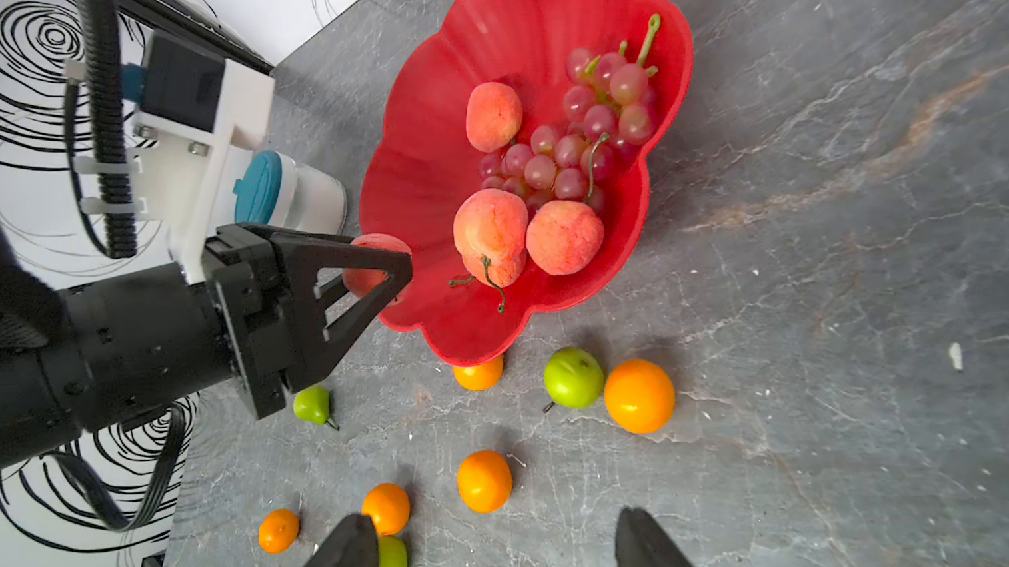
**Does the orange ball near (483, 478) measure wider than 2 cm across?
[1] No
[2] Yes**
2

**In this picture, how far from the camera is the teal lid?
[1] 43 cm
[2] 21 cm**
1

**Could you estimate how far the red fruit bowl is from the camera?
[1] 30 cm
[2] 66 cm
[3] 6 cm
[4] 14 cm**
1

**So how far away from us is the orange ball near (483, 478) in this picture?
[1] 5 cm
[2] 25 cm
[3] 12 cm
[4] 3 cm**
2

